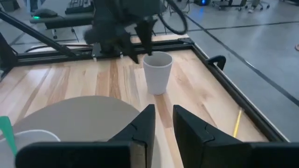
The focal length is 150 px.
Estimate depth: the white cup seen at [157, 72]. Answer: Somewhere near 38.9 centimeters.
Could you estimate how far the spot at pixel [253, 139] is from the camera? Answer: The depth is 34.0 centimeters.
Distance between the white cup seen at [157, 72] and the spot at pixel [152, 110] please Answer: roughly 29.9 centimeters
